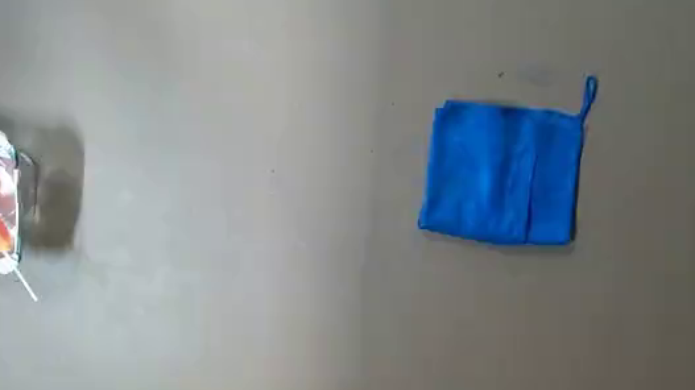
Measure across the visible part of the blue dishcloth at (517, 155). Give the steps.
Real size ≈ 16.5 cm
Opposite edges: (432, 142), (577, 165)
Apparent size = √((577 − 432)² + (165 − 142)²) = 147 px
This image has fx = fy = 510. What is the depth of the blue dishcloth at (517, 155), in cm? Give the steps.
Depth = focal length × real size ÷ apparent size = 510 × 16.5 ÷ 147 = 57.2 cm
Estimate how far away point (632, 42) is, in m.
0.552
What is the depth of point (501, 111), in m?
0.561
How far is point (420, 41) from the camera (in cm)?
55.8
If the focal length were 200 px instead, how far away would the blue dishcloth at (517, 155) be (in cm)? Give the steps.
Depth = focal length × real size ÷ apparent size = 200 × 16.5 ÷ 147 = 22.4 cm
